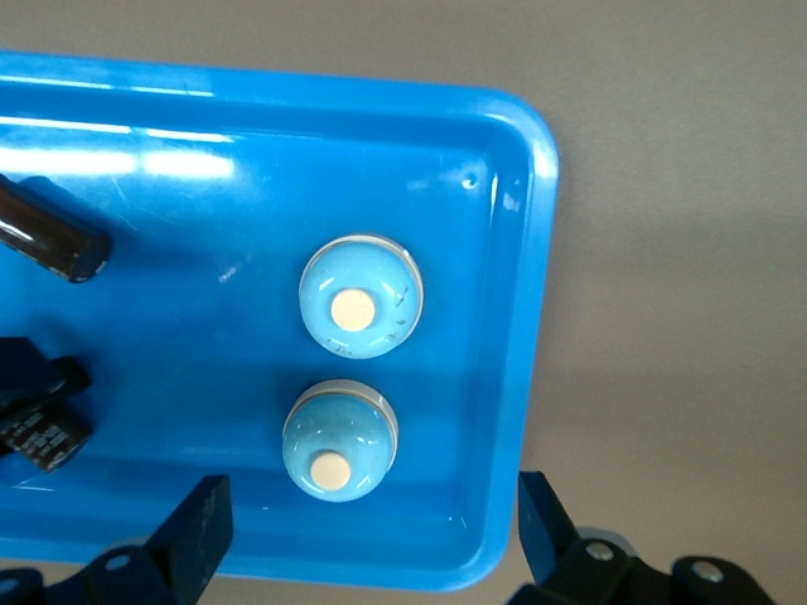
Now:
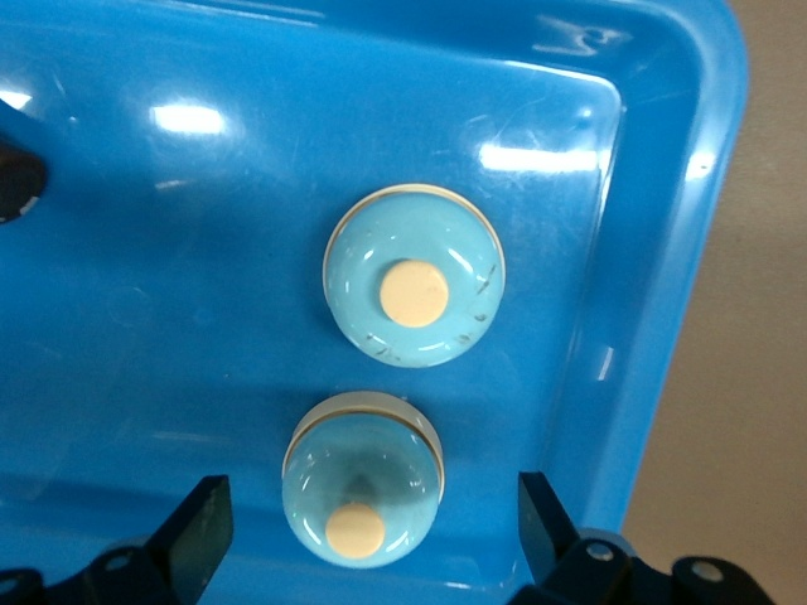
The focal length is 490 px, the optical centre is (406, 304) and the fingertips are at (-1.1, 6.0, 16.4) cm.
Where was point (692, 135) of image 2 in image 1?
[529, 193]
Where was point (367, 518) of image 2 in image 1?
[338, 462]
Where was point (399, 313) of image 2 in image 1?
[344, 323]
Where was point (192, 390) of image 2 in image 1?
[217, 385]
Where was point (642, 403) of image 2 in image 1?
[521, 373]
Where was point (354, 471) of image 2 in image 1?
[327, 432]
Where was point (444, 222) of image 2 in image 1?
[372, 261]
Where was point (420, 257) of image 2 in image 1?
[355, 286]
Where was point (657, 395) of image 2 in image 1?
[530, 366]
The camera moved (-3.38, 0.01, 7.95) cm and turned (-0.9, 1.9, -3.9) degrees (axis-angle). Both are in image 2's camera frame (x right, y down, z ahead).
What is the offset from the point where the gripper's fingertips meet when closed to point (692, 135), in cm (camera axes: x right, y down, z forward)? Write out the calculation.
In image 1: (529, 193)
Lens distortion: small
With the camera's turn undone = (529, 193) rotated by (0.9, -1.9, 3.9) degrees = (520, 194)
Parallax in x = 520 - 692 = -172 px
Pixels from centre = 520 - 406 = 114 px
Depth = (focal length · move right - pixels from centre · move ahead) / parallax = (490 · (-3.38) - 114 · 7.95) / (-172) = (-1656.2 - 906.3) / (-172) = -2562.5 / (-172) = 14.9 cm
Right of the camera = (x - centre x) · depth / focal length = (692 - 406) · 14.9 / 490 = 8.7 cm
Down from the camera = (y - centre y) · depth / focal length = (135 - 304) · 14.9 / 490 = -5.1 cm
Offset = (right, down, depth) - fingertips = (8.7, -5.1, 14.9) - (-1.1, 6.0, 16.4) = (9.8, -11.1, -1.5) cm
Between the fingers? no
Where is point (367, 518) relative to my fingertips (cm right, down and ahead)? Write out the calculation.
In image 1: (338, 462)
Lens distortion: small
With the camera's turn undone = (338, 462) rotated by (0.9, -1.9, 3.9) degrees = (311, 449)
Parallax in y = 449 - 518 = -69 px
Pixels from centre = 449 - 304 = 145 px
Depth = (focal length · move down - pixels from centre · move ahead) / parallax = (490 · 0.01 - 145 · 7.95) / (-69) = (4.9 - 1152.75) / (-69) = -1147.85 / (-69) = 16.6 cm
Right of the camera = (x - centre x) · depth / focal length = (367 - 406) · 16.6 / 490 = -1.3 cm
Down from the camera = (y - centre y) · depth / focal length = (518 - 304) · 16.6 / 490 = 7.2 cm
Offset = (right, down, depth) - fingertips = (-1.3, 7.2, 16.6) - (-1.1, 6.0, 16.4) = (-0.2, 1.2, 0.2) cm
Between the fingers? maybe
